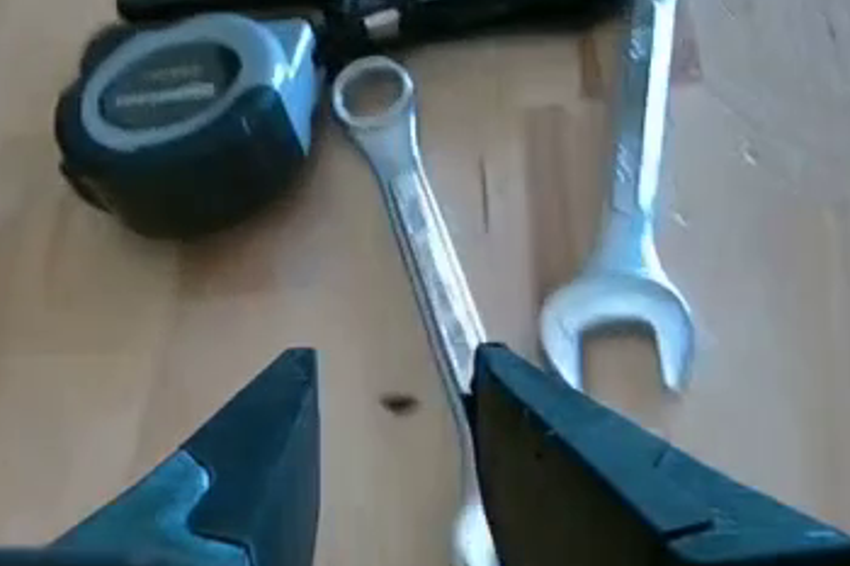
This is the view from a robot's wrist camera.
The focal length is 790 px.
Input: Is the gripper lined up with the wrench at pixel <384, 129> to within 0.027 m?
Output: Yes.
